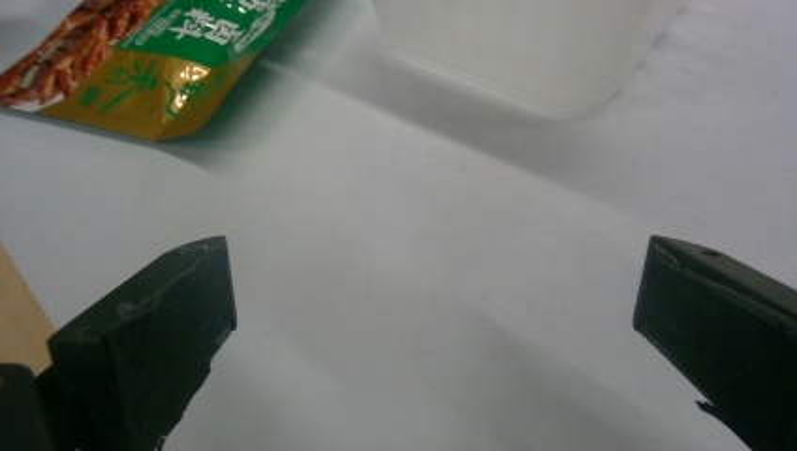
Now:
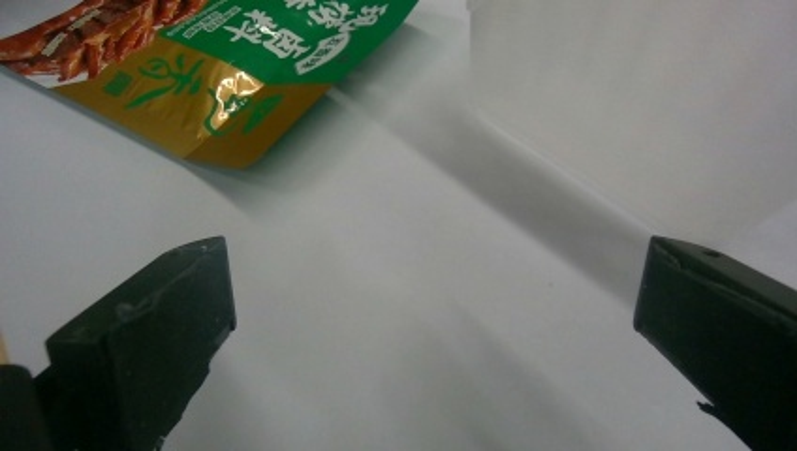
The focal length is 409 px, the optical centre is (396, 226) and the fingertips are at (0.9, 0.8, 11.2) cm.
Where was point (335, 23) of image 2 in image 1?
[264, 5]
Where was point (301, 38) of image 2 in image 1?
[237, 24]
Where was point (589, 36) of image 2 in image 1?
out of view
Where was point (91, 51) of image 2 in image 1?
[61, 75]
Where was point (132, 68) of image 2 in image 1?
[98, 80]
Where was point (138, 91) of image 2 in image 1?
[107, 97]
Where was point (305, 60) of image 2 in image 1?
[241, 40]
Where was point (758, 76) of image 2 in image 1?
out of view
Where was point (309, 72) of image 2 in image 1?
[244, 49]
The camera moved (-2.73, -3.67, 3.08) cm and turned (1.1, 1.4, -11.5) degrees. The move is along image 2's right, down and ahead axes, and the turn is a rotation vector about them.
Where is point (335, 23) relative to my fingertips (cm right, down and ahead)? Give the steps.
Same point in image 1: (264, 5)
Lens distortion: small
Corrected for the turn = (264, 5) rotated by (-1.1, -1.4, 11.5) degrees = (300, -9)
Shift in x = 300 - 335 = -35 px
Pixels from centre = 300 - 396 = -96 px
Depth = (focal length * move right - pixels from centre * move ahead) / shift = (409 * (-2.73) - (-96) * 3.08) / (-35) = (-1116.57 - (-295.68)) / (-35) = -820.89 / (-35) = 23.5 cm
Right of the camera = (x - centre x) * depth / focal length = (335 - 396) * 23.5 / 409 = -3.5 cm
Down from the camera = (y - centre y) * depth / focal length = (23 - 226) * 23.5 / 409 = -11.7 cm
From the fingertips = (right, down, depth) - fingertips = (-3.5, -11.7, 23.5) - (0.9, 0.8, 11.2) = (-4.4, -12.5, 12.3) cm
Would the fingertips close on that exact spot? no
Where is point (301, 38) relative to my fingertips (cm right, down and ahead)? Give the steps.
Same point in image 1: (237, 24)
Lens distortion: small
Corrected for the turn = (237, 24) rotated by (-1.1, -1.4, 11.5) degrees = (270, 3)
Shift in y = 3 - 38 = -35 px
Pixels from centre = 3 - 226 = -223 px
Depth = (focal length * move down - pixels from centre * move ahead) / shift = (409 * (-3.67) - (-223) * 3.08) / (-35) = (-1501.03 - (-686.84)) / (-35) = -814.19 / (-35) = 23.3 cm
Right of the camera = (x - centre x) * depth / focal length = (301 - 396) * 23.3 / 409 = -5.4 cm
Down from the camera = (y - centre y) * depth / focal length = (38 - 226) * 23.3 / 409 = -10.7 cm
From the fingertips = (right, down, depth) - fingertips = (-5.4, -10.7, 23.3) - (0.9, 0.8, 11.2) = (-6.3, -11.5, 12.1) cm
Would the fingertips close on that exact spot? no
